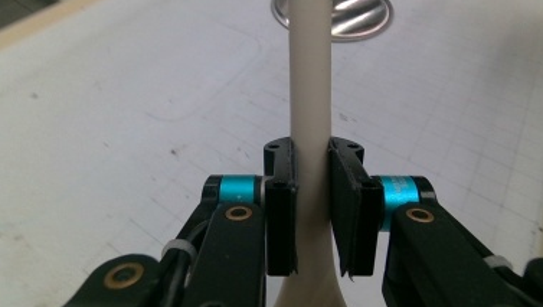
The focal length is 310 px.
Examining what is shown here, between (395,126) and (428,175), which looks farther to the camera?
(395,126)

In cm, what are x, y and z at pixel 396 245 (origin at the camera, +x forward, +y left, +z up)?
(6.8, -2.8, -2.0)

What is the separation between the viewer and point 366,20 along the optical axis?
1.156 feet

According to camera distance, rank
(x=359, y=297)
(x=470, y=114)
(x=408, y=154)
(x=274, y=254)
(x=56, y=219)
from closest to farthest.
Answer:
(x=274, y=254) → (x=359, y=297) → (x=56, y=219) → (x=408, y=154) → (x=470, y=114)

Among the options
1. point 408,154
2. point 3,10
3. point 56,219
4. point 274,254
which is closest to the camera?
point 274,254

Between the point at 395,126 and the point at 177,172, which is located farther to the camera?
the point at 395,126

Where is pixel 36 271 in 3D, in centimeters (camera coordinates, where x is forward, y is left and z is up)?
(20.1, 14.8, -7.5)

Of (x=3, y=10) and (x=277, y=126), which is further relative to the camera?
(x=3, y=10)

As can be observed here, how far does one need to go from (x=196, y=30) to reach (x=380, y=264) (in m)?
0.299

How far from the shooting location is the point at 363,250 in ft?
0.248

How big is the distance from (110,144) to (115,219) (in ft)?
0.227

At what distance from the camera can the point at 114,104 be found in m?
0.285

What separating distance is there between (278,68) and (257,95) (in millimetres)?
44

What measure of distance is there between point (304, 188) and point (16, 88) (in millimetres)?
330

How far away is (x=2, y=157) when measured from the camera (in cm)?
25.2

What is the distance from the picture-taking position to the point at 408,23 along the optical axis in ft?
1.171

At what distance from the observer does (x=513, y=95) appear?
0.288 metres

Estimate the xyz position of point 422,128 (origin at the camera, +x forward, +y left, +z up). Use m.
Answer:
(0.265, -0.131, 0.021)

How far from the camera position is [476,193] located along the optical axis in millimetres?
228

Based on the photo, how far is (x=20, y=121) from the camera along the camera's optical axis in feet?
0.899

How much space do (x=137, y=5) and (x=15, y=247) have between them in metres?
0.298

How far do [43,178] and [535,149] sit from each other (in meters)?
0.393

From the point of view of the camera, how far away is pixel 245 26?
0.354 metres
